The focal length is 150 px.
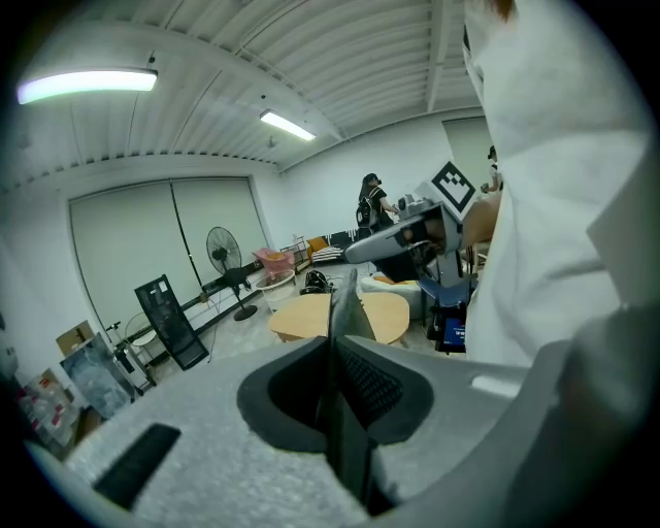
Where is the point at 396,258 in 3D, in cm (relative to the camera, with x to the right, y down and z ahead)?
(9.6, -0.1, 21.2)

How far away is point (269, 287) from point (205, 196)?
2.362 metres

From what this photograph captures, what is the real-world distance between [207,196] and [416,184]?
4.299 metres

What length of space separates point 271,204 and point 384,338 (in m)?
3.922

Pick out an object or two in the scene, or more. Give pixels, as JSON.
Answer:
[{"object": "sheet", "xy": [338, 299]}]

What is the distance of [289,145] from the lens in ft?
10.138

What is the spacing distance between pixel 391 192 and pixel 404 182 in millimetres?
367

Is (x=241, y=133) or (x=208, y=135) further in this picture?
(x=241, y=133)

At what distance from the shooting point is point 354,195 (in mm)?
3471

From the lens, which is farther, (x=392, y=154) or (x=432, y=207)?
(x=392, y=154)

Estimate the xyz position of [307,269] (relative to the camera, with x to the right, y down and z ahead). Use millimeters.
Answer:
(-553, 262, 3884)

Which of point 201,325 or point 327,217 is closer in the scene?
point 201,325

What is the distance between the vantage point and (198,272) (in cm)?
231.5

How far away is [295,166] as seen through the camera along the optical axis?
3771mm

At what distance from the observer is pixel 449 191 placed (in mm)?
143

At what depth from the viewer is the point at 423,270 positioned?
0.202 meters

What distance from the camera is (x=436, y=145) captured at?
7.975 feet

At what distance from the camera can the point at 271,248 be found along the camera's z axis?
12.387 feet
